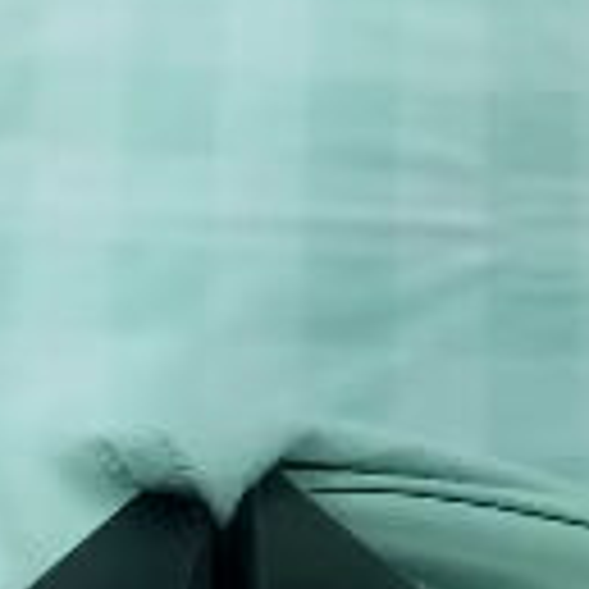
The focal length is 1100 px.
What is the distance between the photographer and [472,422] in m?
0.430

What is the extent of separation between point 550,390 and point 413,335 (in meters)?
0.058

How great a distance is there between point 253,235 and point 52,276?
8.0cm

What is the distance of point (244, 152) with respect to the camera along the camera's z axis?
1.433 feet

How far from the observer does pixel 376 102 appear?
44.9 centimetres

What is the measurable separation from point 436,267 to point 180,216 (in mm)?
103

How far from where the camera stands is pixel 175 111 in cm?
43.7

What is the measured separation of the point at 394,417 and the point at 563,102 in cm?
14.7

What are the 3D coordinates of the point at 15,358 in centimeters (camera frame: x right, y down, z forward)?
(-10.7, 2.5, 41.7)

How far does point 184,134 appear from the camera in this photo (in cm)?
43.6

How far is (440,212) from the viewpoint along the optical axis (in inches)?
17.37

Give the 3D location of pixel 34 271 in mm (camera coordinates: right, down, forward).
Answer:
(-102, -9, 426)

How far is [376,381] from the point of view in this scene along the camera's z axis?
1.406 feet

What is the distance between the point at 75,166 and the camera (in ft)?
1.434

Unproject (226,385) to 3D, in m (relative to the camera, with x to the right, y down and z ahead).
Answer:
(-0.026, 0.035, 0.422)

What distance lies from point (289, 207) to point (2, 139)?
0.391 feet

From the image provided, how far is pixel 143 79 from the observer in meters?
0.443

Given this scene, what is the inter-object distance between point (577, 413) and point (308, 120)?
15.7 centimetres
